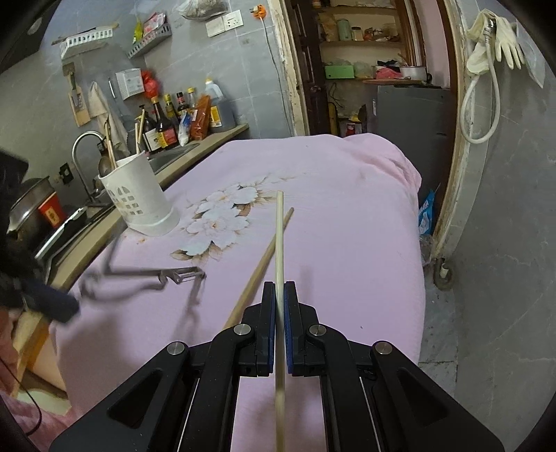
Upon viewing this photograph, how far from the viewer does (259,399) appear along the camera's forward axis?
120 millimetres

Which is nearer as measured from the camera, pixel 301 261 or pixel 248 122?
pixel 301 261

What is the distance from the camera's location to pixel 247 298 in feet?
0.639

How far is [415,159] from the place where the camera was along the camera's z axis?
0.994 meters

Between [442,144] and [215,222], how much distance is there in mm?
1275

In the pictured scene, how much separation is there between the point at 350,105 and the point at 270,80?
1384mm

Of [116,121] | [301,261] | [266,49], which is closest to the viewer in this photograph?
[301,261]

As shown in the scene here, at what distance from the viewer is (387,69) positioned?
3.818 feet

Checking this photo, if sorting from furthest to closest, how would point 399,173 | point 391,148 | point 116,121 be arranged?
point 116,121 > point 391,148 > point 399,173

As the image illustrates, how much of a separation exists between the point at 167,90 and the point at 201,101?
316 mm

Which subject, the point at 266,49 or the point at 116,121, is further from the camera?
the point at 116,121

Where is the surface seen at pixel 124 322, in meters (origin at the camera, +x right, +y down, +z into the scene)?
(-0.177, 0.105, 0.187)

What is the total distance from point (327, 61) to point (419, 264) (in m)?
2.087

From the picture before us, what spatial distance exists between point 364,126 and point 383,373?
183.4cm

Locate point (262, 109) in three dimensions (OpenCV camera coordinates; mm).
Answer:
(-55, -516, 793)

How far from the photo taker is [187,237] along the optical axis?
280 mm

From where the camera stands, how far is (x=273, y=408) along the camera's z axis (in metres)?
0.113

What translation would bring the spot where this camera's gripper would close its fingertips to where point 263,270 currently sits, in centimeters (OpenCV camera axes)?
(-1.4, 0.2, 8.8)

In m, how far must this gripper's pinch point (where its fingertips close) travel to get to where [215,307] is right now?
0.094

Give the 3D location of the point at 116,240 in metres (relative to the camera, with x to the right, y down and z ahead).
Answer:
(-0.311, 0.015, 0.333)

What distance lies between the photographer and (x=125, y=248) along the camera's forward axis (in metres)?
0.302

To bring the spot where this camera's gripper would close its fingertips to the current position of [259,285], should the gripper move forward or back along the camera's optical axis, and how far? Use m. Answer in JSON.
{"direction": "forward", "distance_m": 0.074}

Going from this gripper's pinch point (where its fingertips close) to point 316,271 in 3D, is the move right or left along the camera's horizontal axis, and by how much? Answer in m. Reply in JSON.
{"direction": "right", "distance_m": 0.038}

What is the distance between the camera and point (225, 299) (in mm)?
198

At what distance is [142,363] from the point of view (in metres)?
0.148

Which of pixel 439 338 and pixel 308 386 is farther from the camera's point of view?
pixel 439 338

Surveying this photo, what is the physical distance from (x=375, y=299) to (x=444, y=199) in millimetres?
987
